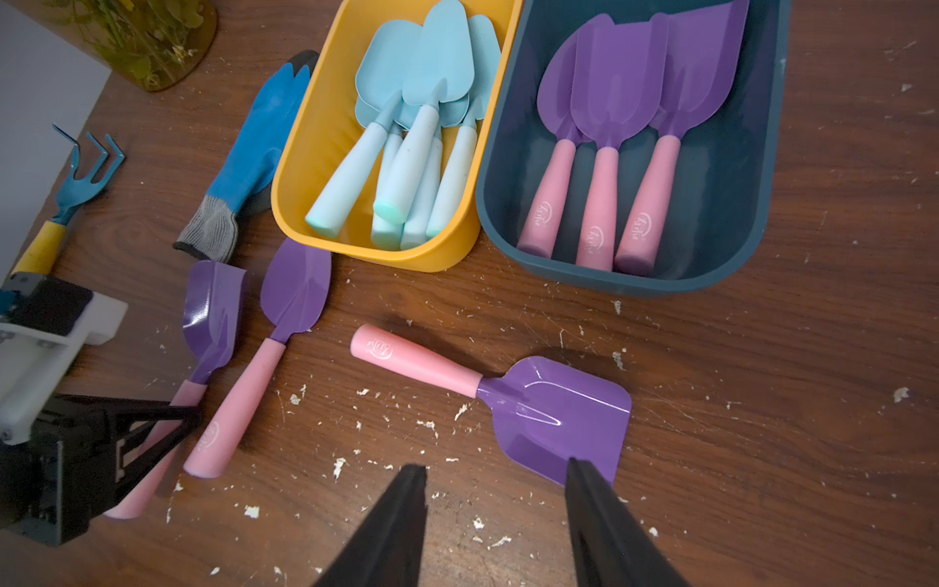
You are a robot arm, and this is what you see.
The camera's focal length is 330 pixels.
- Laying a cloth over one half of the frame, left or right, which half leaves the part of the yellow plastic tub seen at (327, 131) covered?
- Left.
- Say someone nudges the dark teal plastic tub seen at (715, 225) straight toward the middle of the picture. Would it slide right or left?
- Left.
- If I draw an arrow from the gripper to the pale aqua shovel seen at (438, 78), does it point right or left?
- Left.
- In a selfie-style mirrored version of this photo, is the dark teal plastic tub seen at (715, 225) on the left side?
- Yes.
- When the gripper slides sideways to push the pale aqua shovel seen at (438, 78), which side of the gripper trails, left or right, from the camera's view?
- Right.
